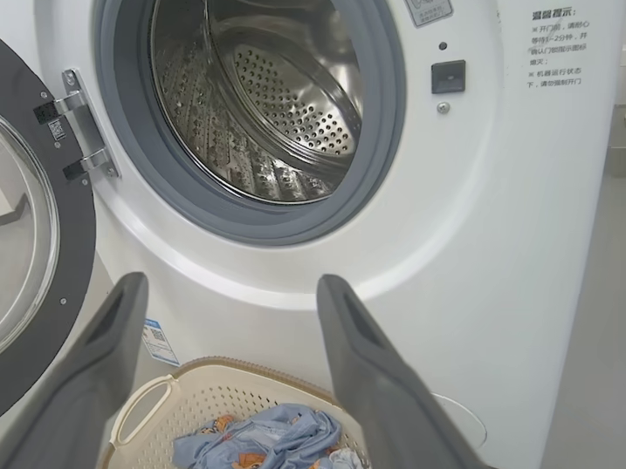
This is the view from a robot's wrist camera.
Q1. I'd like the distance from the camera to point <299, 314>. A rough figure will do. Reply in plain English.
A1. That's 19 inches.

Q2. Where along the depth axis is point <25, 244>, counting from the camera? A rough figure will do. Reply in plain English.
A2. It's roughly 17 inches from the lens.

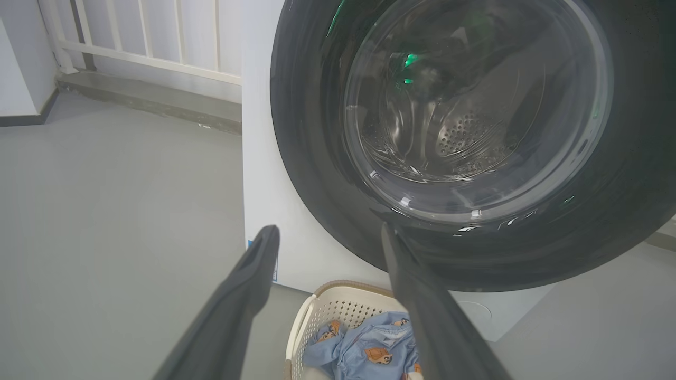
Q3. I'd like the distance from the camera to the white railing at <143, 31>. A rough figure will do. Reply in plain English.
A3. That's 40 inches.

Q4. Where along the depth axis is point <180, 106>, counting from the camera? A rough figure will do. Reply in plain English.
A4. It's roughly 44 inches from the lens.

